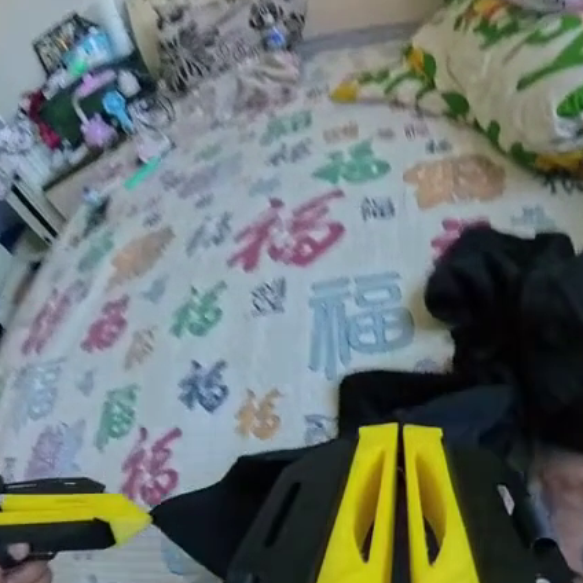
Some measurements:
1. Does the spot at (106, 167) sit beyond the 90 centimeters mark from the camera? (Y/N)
Y.
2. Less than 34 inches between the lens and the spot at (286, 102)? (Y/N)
N.
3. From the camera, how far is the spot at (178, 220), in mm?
921 millimeters.
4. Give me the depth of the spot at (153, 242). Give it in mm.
904 millimeters.
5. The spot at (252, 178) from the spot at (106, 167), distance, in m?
0.970 meters.
